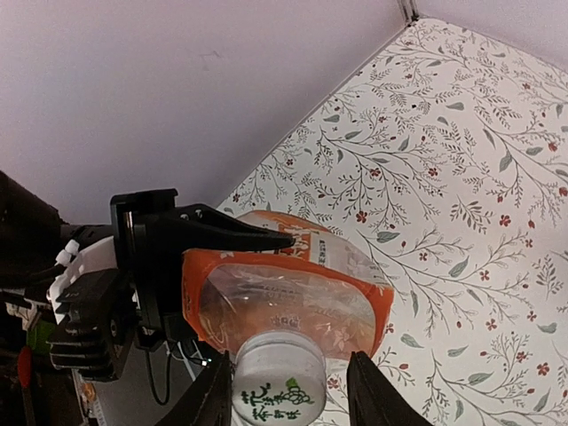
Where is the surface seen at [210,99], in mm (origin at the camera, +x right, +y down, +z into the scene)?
(-132, -197, 502)

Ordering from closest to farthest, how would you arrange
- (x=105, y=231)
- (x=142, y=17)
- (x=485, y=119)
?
(x=105, y=231) < (x=142, y=17) < (x=485, y=119)

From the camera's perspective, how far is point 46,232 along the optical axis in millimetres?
154

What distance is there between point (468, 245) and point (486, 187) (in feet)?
0.291

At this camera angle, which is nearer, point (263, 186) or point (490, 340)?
point (490, 340)

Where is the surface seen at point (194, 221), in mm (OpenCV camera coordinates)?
(-49, 6, 159)

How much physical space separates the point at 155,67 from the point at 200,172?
227 mm

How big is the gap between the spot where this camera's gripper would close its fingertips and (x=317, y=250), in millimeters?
66

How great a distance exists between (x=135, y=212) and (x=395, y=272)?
327mm

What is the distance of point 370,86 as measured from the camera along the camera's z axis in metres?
0.529

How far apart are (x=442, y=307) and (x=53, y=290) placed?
1.248 ft

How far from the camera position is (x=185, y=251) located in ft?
0.504

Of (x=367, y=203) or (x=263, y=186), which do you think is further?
(x=263, y=186)

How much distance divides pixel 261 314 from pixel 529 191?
0.404m

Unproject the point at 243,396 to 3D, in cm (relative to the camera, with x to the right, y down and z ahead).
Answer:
(-1.2, 5.5, 7.7)

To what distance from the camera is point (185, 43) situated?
416 mm

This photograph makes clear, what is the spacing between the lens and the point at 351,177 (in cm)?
47.1

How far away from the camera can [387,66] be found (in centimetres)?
53.1

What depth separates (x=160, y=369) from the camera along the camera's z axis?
49.2 cm

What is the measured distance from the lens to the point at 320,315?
0.386ft

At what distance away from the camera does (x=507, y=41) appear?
41.7cm

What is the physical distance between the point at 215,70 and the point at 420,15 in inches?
19.88

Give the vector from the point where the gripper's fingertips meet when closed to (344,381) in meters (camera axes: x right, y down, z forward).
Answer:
(0.076, 0.169, 0.253)

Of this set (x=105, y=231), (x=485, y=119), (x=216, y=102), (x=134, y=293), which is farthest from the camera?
(x=216, y=102)

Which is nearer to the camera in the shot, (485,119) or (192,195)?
(485,119)

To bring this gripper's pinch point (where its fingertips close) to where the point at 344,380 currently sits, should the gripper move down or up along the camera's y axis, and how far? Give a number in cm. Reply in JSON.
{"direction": "down", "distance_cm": 16.7}

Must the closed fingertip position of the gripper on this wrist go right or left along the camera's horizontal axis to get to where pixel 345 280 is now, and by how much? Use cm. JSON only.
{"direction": "right", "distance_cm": 2.5}
